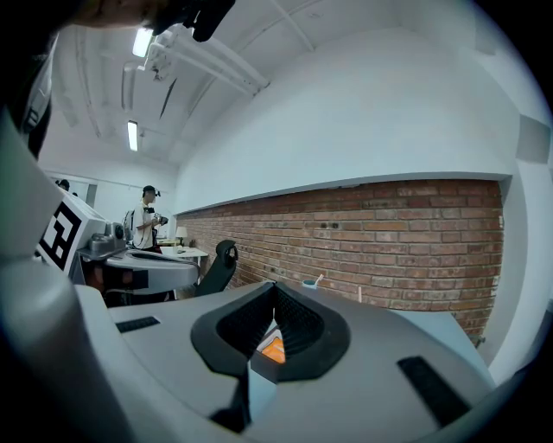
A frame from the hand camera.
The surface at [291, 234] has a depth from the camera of 920 mm.
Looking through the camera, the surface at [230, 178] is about 1270 mm away.
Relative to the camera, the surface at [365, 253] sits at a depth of 616 mm.
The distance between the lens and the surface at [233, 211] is 1400 mm.
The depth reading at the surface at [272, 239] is 1021 mm.
